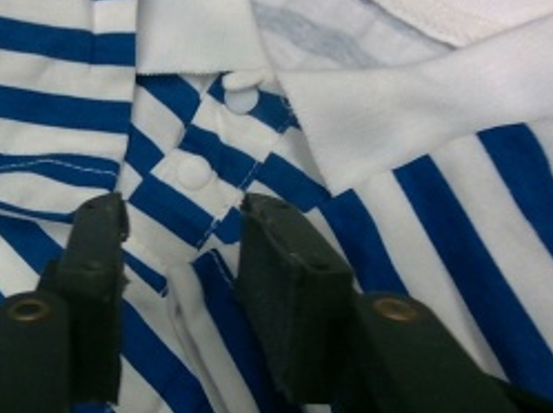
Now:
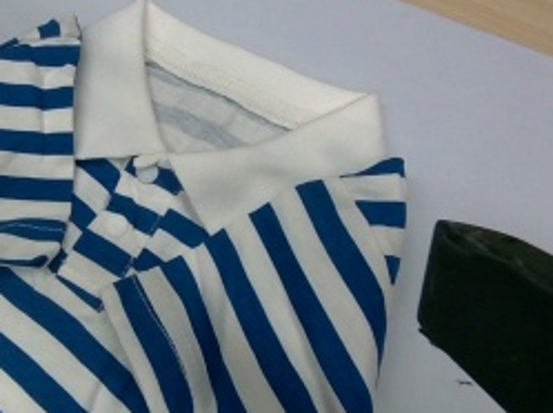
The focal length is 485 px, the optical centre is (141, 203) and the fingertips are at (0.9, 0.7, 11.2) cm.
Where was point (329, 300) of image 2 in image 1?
[548, 316]
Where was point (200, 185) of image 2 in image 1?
[325, 121]
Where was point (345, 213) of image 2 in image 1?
out of view
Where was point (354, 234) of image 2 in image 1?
out of view
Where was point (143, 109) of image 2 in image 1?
[238, 7]
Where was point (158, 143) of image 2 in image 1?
[261, 56]
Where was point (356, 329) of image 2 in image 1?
out of view
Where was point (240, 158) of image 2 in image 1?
[387, 85]
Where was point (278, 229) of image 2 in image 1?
[447, 196]
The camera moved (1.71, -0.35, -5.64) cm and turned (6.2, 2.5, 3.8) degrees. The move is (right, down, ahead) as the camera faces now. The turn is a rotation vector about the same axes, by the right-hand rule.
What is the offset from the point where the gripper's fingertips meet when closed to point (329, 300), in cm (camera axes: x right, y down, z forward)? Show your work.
Match in image 1: (548, 316)
Lens distortion: small
Without the rotation = (548, 316) rotated by (-6.2, -2.5, -3.8) degrees = (532, 341)
Shift in x = 532 − 329 = 203 px
Pixels from centre = 532 − 141 = 391 px
Depth = (focal length × move right − pixels from centre × move ahead) / shift = (485 × 1.71 − 391 × (-5.64)) / 203 = (829.35 − (-2205.24)) / 203 = 3034.59 / 203 = 14.9 cm
Right of the camera = (x − centre x) × depth / focal length = (329 − 141) × 14.9 / 485 = 5.8 cm
Down from the camera = (y − centre y) × depth / focal length = (300 − 203) × 14.9 / 485 = 3.0 cm
Offset = (right, down, depth) − fingertips = (5.8, 3.0, 14.9) − (0.9, 0.7, 11.2) = (4.9, 2.3, 3.7) cm
Would the fingertips close on that exact spot? no
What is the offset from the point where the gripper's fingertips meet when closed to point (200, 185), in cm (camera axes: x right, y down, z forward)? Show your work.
Match in image 1: (325, 121)
Lens distortion: small
Without the rotation = (325, 121) rotated by (-6.2, -2.5, -3.8) degrees = (295, 164)
Shift in x = 295 − 200 = 95 px
Pixels from centre = 295 − 141 = 154 px
Depth = (focal length × move right − pixels from centre × move ahead) / shift = (485 × 1.71 − 154 × (-5.64)) / 95 = (829.35 − (-868.56)) / 95 = 1697.91 / 95 = 17.9 cm
Right of the camera = (x − centre x) × depth / focal length = (200 − 141) × 17.9 / 485 = 2.2 cm
Down from the camera = (y − centre y) × depth / focal length = (185 − 203) × 17.9 / 485 = -0.7 cm
Offset = (right, down, depth) − fingertips = (2.2, -0.7, 17.9) − (0.9, 0.7, 11.2) = (1.3, -1.4, 6.7) cm
Would the fingertips close on that exact spot? no
